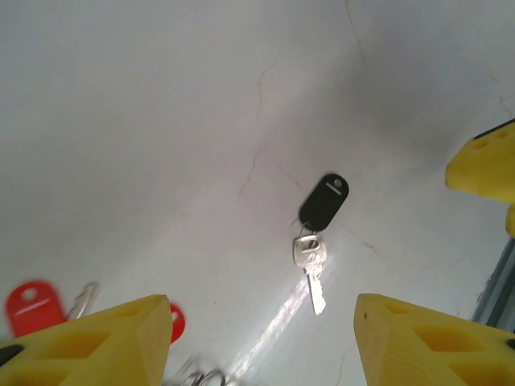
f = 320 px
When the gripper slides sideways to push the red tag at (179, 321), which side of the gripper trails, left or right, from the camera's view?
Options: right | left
right
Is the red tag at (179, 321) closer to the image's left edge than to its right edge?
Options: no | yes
yes
